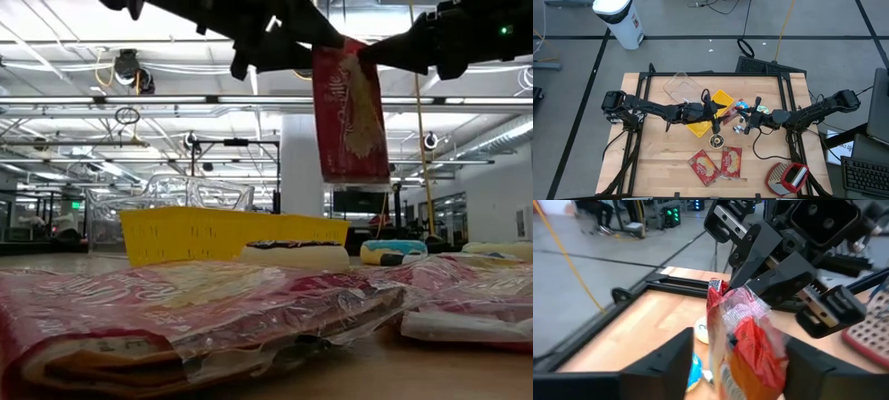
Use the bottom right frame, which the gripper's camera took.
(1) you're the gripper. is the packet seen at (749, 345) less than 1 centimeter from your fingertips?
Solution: no
